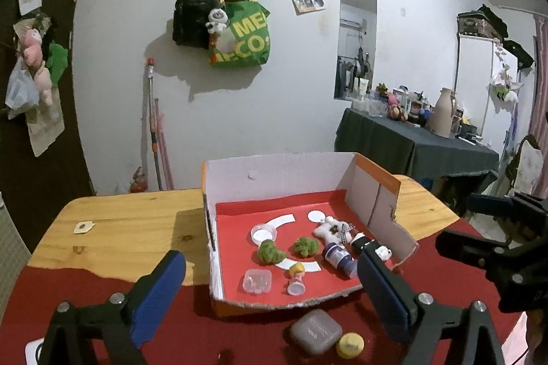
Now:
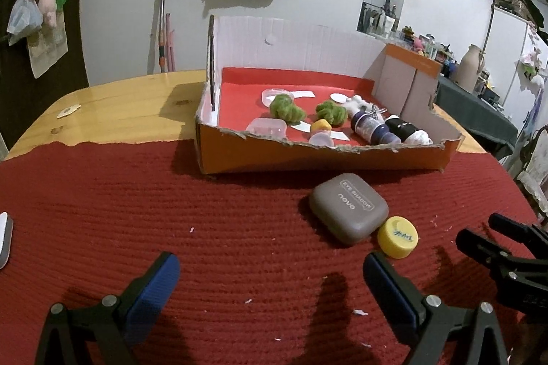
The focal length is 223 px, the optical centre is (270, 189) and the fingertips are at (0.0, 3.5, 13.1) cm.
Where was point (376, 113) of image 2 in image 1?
[345, 234]
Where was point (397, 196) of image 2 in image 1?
[355, 311]
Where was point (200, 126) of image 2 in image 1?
[215, 301]
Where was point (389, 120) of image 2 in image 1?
[355, 240]
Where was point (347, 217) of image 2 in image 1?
[312, 343]
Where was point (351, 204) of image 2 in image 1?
[315, 334]
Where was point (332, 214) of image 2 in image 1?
[303, 342]
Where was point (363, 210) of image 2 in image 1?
[323, 336]
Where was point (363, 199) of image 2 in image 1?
[323, 329]
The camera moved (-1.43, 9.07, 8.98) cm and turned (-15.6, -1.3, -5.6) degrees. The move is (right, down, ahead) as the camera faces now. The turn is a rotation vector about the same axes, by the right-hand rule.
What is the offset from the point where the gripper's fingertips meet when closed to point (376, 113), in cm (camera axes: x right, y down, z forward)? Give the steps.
In image 1: (345, 234)
Lens distortion: too large to triangulate
Depth ≈ 26.2 cm
Right of the camera ≈ 14.1 cm
Down from the camera ≈ -10.1 cm
From the fingertips = (right, down, depth) - fingertips = (14.1, -10.1, 26.2) - (0.0, 3.5, 13.1) = (14.1, -13.6, 13.1) cm
Between the fingers? no
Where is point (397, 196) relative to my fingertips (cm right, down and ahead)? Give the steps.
In image 1: (355, 311)
Lens distortion: significant, but it mostly cancels in the depth
With the camera's turn undone = (355, 311) rotated by (15.6, 1.3, 5.6) degrees = (343, 248)
Disparity in x = 343 - 397 = -54 px
Pixels from centre = 343 - 270 = 73 px
Depth = (focal length * move right - pixels from centre * move ahead) / disparity = (223 * (-1.43) - 73 * 8.98) / (-54) = (-318.89 - 655.54) / (-54) = -974.43 / (-54) = 18.0 cm
Right of the camera ≈ 11.6 cm
Down from the camera ≈ 0.6 cm
From the fingertips = (right, down, depth) - fingertips = (11.6, 0.6, 18.0) - (0.0, 3.5, 13.1) = (11.6, -2.9, 4.9) cm
Between the fingers? no
